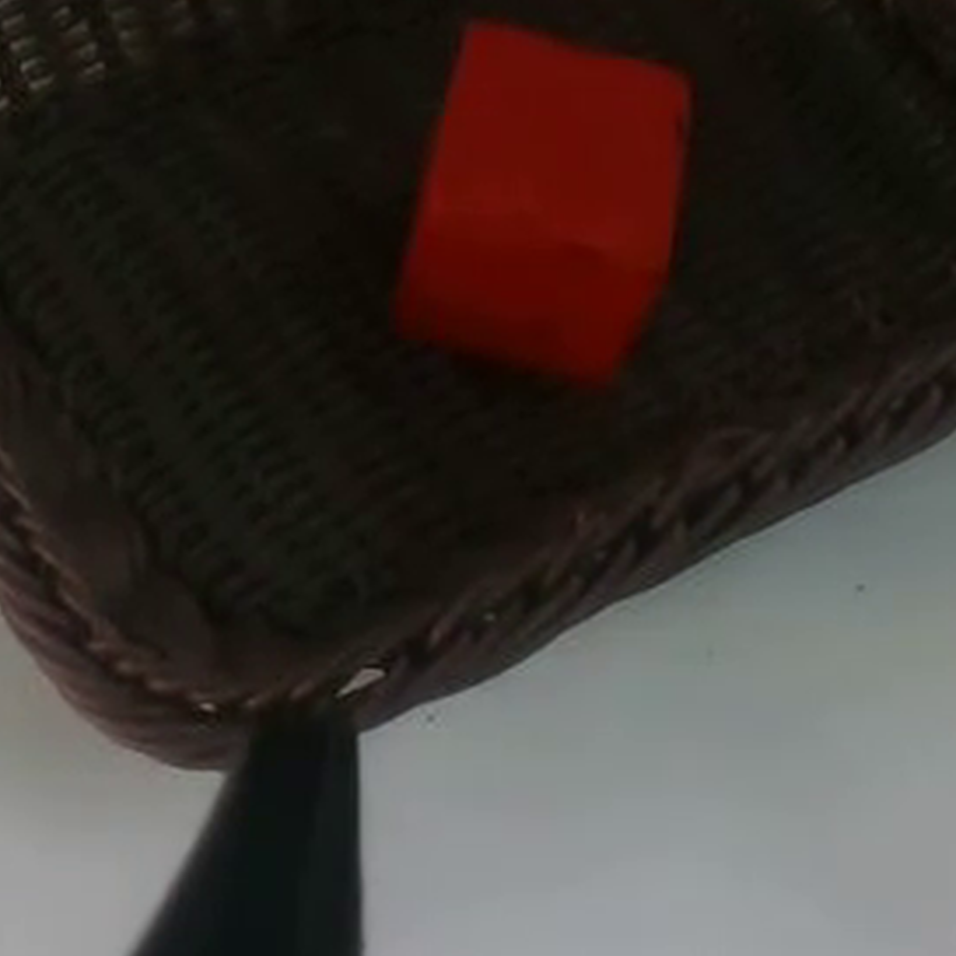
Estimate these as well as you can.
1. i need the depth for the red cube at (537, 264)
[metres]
0.428 metres
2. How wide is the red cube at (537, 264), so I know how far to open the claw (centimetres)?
5.0 centimetres
